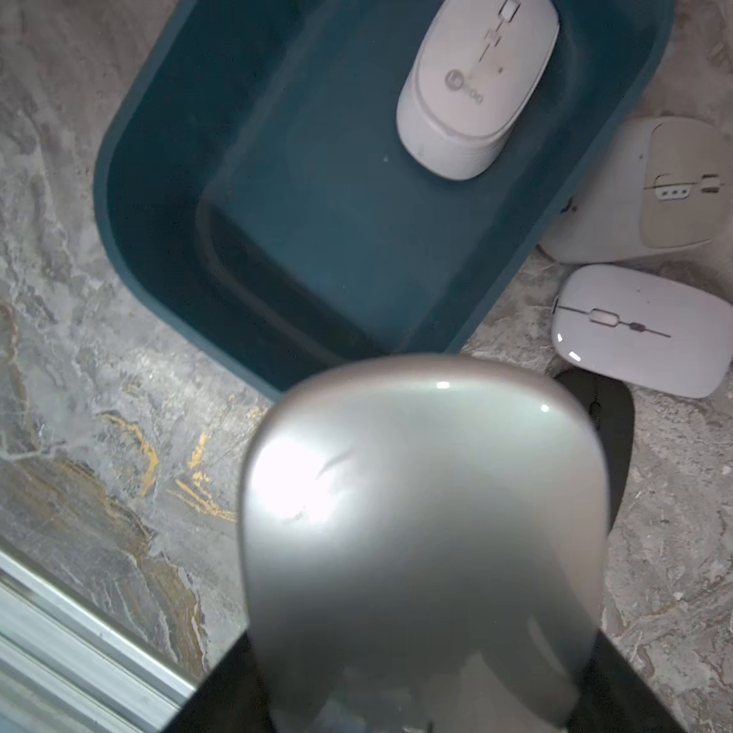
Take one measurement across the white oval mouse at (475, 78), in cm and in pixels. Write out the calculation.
Real span ≈ 5.7 cm
Endpoints: (418, 50), (526, 104)
Span in pixels = √((526 - 418)² + (104 - 50)²) = 121 px
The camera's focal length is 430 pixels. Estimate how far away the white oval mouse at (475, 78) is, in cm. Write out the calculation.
Depth = focal length × real span / span in pixels = 430 × 5.7 / 121 = 20.3 cm
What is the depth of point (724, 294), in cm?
26.4
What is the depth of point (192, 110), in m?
0.194
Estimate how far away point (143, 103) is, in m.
0.169
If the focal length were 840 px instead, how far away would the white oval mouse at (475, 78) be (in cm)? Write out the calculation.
Depth = focal length × real span / span in pixels = 840 × 5.7 / 121 = 39.6 cm
